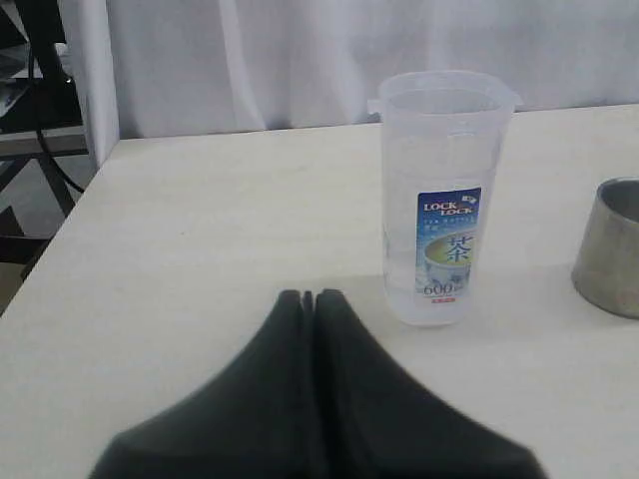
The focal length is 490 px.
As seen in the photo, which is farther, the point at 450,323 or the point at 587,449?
the point at 450,323

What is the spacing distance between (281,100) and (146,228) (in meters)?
0.26

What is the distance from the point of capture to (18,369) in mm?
351

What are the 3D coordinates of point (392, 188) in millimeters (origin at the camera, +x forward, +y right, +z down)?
(311, 48, -18)

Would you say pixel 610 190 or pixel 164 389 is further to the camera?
pixel 610 190

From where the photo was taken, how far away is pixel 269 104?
657 millimetres

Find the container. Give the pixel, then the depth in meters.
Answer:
(439,195), 0.297 meters

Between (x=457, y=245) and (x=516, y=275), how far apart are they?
114mm

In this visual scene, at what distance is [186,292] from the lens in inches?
16.10

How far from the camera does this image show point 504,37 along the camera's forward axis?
632 millimetres

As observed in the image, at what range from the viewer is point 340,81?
2.110 feet

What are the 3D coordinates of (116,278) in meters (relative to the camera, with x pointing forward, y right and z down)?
(0.429, -0.174, 0.054)

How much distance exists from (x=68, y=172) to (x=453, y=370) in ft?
2.25

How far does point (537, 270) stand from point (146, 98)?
1.671ft

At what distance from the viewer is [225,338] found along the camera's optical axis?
14.31 inches

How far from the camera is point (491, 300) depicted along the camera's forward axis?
15.00 inches

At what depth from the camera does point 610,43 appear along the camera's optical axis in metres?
0.65
